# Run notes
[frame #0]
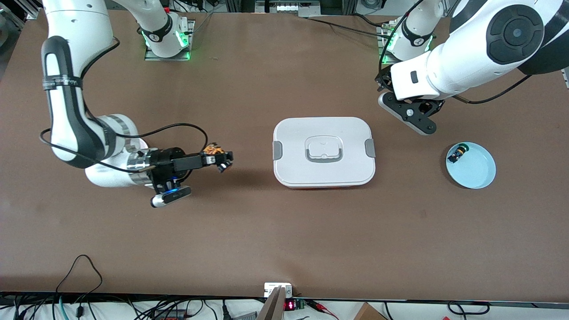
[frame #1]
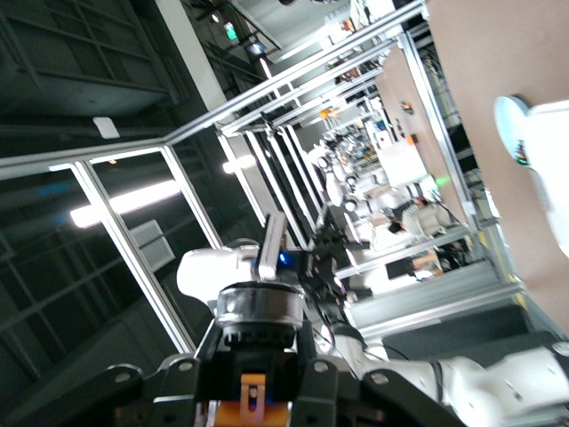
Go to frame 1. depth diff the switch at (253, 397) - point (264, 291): -1 inch
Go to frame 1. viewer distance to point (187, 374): 4 inches
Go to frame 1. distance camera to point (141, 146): 54 inches
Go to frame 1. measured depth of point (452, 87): 49 inches
